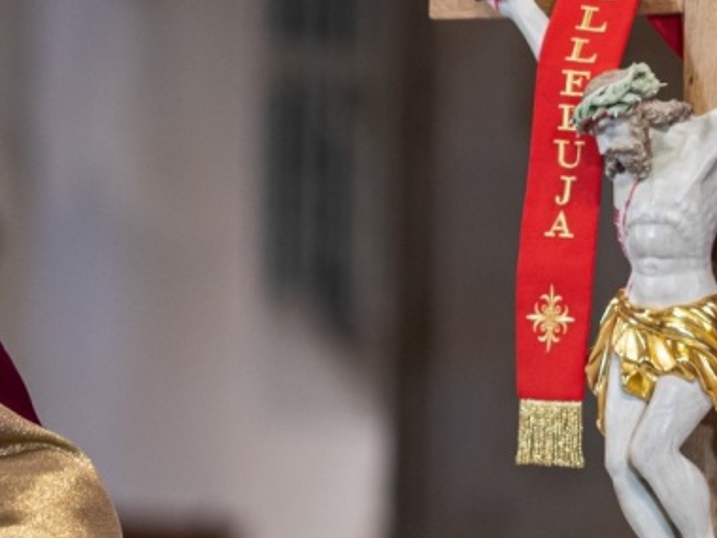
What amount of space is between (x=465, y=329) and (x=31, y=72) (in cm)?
989

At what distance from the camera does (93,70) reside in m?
23.5

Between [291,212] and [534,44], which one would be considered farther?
[291,212]

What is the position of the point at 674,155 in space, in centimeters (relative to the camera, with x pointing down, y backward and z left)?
(-12, -599, -34)

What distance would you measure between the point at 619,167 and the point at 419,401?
705 cm

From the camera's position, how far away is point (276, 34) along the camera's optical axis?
2626cm

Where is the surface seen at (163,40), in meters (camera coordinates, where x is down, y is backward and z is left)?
(-1.00, -24.50, 0.86)

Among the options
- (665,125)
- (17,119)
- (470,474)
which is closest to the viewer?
(665,125)

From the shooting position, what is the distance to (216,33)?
25050 mm

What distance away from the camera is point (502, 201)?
12834mm

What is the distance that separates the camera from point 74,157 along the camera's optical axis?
76.0 ft

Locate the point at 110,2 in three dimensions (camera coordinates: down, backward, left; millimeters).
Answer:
(-1132, -23741, 1055)

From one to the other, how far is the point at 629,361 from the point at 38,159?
1687cm

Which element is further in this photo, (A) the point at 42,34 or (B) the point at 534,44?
(A) the point at 42,34

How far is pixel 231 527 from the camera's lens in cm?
2237

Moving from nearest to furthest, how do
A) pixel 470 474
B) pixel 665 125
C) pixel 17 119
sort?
1. pixel 665 125
2. pixel 470 474
3. pixel 17 119

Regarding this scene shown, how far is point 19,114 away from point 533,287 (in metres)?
16.5

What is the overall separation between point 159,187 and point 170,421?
40.1 inches

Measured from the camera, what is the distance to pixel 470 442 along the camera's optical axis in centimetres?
1297

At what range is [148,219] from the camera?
2408cm

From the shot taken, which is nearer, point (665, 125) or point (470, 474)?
point (665, 125)

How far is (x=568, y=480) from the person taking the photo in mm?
12653

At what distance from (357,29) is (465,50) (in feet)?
46.1
